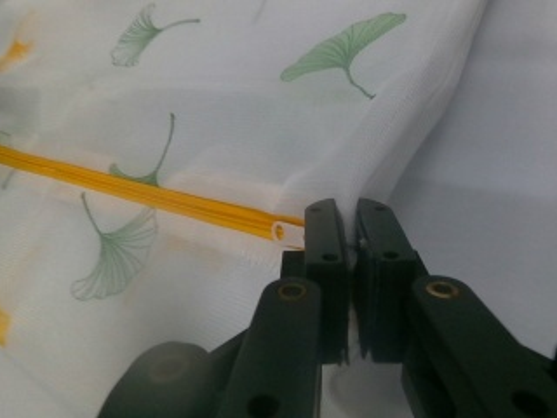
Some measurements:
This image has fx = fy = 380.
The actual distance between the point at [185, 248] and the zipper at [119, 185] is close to 2.3 inches.
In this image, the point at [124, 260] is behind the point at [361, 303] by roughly 3.9 inches.
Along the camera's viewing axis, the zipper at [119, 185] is 7.8 inches out.
